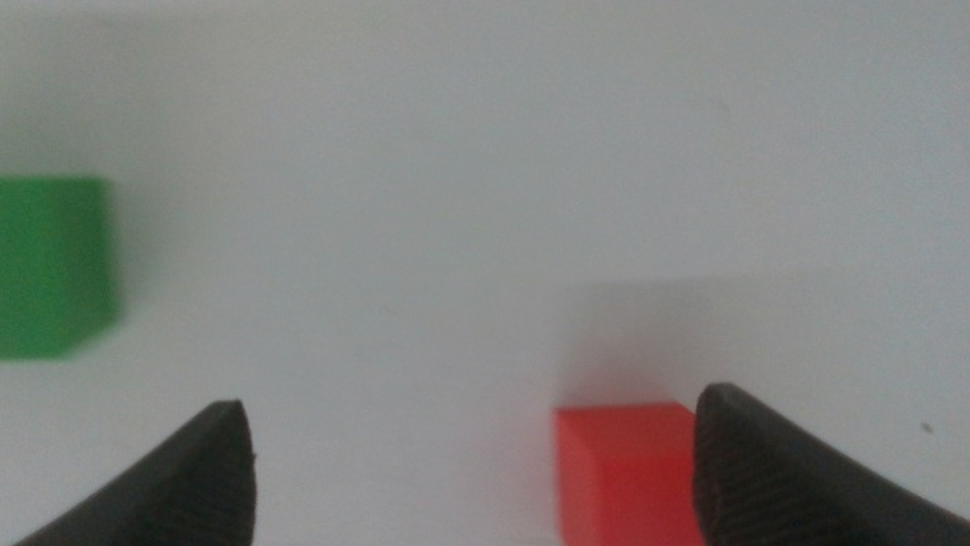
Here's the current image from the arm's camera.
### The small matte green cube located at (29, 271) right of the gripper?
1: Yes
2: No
2: No

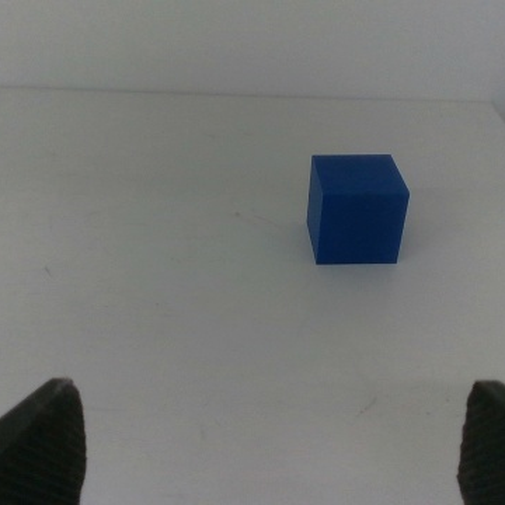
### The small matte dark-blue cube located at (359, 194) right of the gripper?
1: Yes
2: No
1: Yes

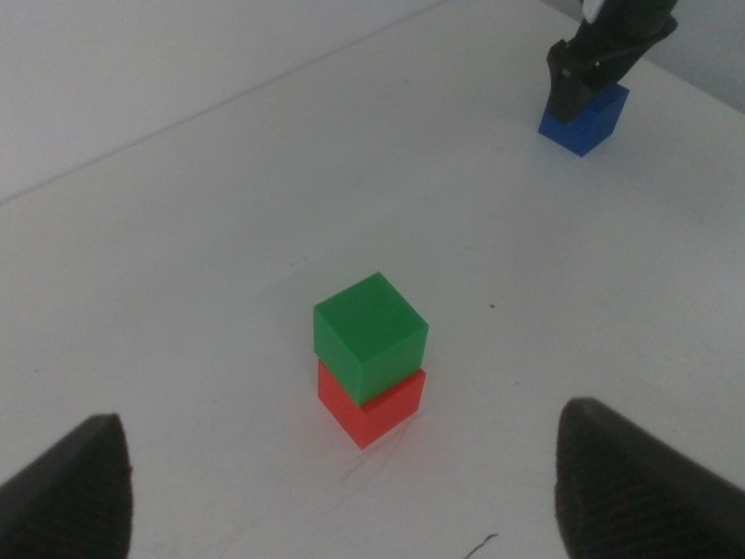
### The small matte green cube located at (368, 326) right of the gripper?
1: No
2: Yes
2: Yes

